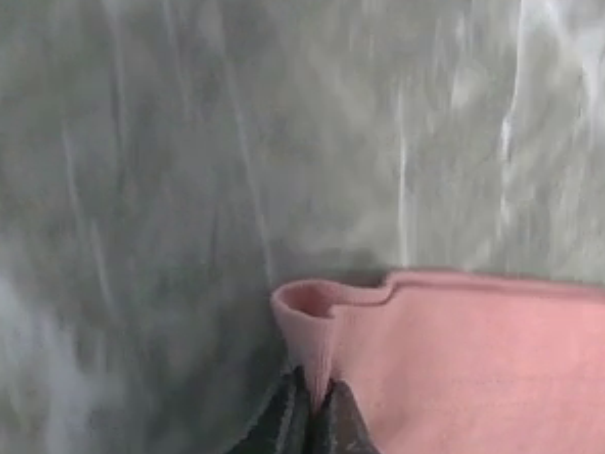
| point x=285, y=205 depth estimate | 14 centimetres |
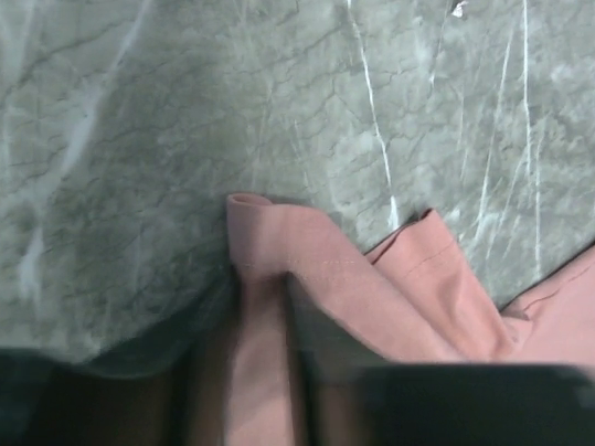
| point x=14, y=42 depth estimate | 11 centimetres |
